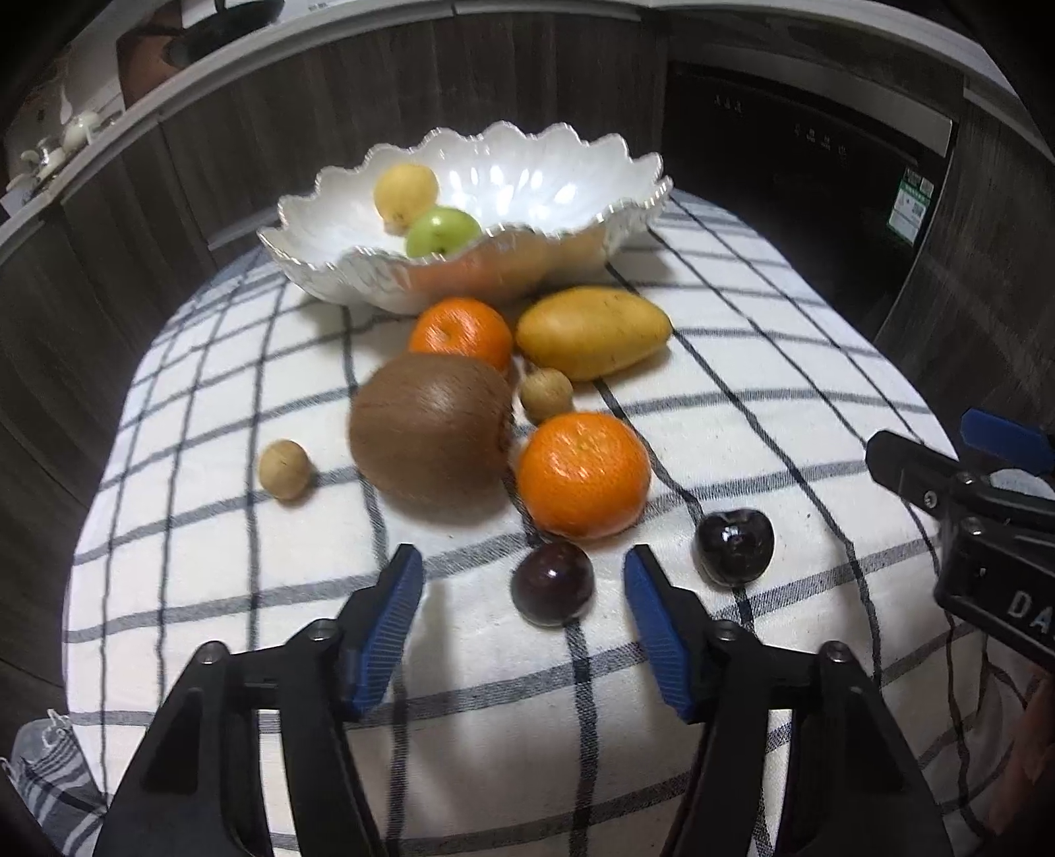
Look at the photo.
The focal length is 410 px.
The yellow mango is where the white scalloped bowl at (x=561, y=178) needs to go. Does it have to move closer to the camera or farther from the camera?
closer
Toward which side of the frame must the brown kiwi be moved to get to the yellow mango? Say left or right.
right
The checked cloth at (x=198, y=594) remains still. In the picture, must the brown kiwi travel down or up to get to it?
down
